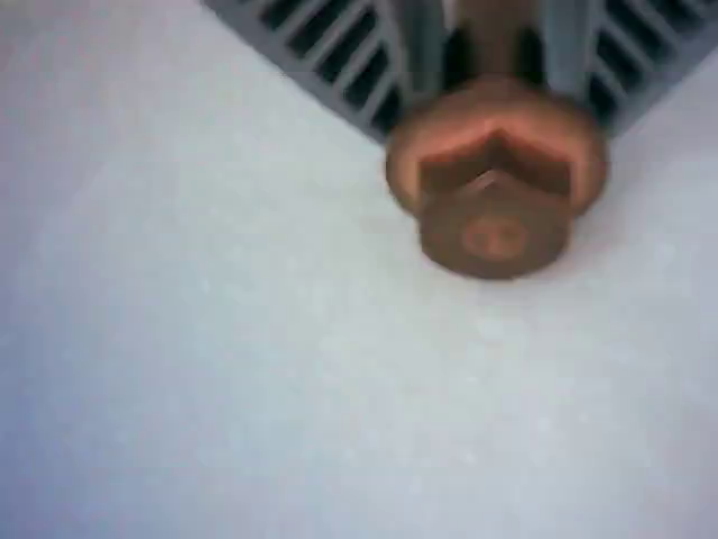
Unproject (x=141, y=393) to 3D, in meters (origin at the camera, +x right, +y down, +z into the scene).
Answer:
(-0.061, 0.035, 0.143)

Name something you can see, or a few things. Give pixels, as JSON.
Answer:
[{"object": "copper bolt", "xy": [496, 179]}, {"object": "white sheet", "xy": [224, 371]}]

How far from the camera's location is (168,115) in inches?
4.41

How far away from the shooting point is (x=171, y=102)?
111mm

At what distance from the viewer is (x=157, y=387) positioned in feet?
0.468

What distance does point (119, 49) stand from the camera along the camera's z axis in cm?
10.5

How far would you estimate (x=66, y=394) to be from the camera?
0.456 feet

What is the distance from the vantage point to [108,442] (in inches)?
5.82

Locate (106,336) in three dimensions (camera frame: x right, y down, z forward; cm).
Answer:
(-6.6, 1.8, 13.3)

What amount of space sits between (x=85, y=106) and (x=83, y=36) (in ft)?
0.046

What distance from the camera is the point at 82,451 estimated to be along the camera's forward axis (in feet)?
0.486

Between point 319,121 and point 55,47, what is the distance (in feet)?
0.182

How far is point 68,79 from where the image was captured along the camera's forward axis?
10.6 centimetres
